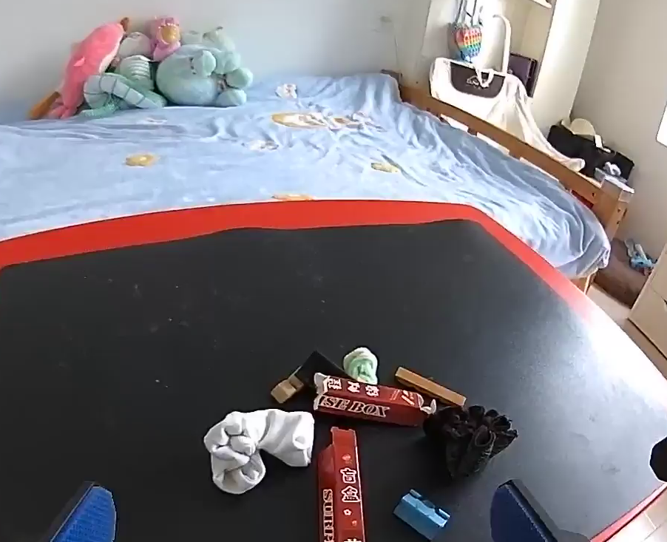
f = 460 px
How far away does the surface at (377, 15) sit from the point where this was shot?
161.1 cm

How far away does the surface at (117, 393) sit from the point where this was shot?
30.1 cm

How far away does the surface at (368, 100) sit from the point where this was shot?
157.3 cm

How far away does the surface at (558, 386) sit from the point where this was shot?
38.6 cm

